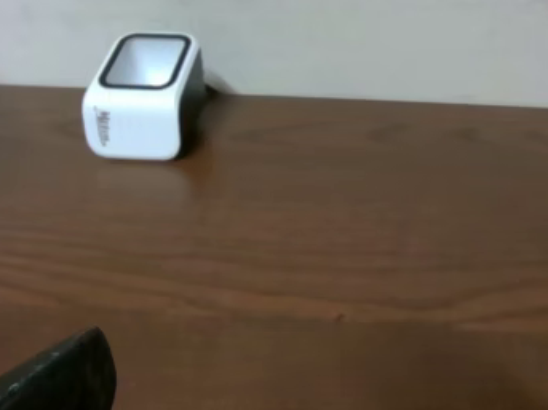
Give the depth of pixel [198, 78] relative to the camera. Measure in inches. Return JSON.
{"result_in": 21.0}
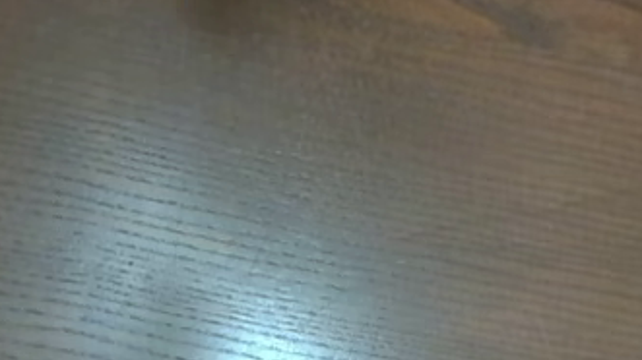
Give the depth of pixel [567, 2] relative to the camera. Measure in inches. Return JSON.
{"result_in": 8.5}
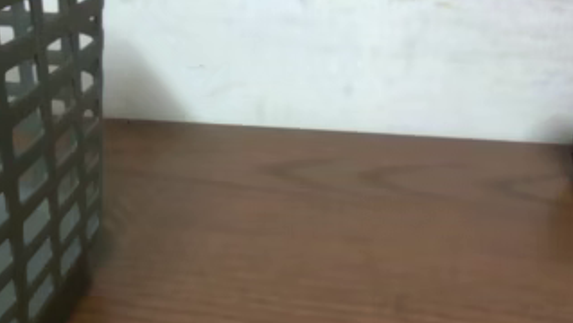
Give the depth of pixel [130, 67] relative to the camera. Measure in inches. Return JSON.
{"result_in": 23.1}
